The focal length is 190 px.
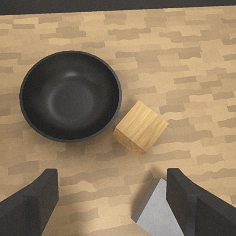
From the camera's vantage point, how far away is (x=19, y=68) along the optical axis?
22.8 centimetres

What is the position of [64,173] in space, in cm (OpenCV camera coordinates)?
(-5.7, 5.9, 19.7)

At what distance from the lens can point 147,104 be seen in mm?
234

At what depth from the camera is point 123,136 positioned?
189 millimetres

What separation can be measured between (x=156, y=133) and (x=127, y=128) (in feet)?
0.092

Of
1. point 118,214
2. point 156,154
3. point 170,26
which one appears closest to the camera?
point 118,214

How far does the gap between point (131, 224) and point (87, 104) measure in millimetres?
136

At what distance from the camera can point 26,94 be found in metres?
0.196

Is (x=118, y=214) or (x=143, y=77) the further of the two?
(x=143, y=77)

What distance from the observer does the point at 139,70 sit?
24.9 centimetres

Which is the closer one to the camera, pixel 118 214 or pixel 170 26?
pixel 118 214

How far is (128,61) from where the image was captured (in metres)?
0.250

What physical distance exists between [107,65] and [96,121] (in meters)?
0.065

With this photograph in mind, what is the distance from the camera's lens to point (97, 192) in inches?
7.68

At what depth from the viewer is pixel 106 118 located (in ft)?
0.674

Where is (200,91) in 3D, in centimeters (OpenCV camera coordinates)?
(10.8, -3.5, 25.0)

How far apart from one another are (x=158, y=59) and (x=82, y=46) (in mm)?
103
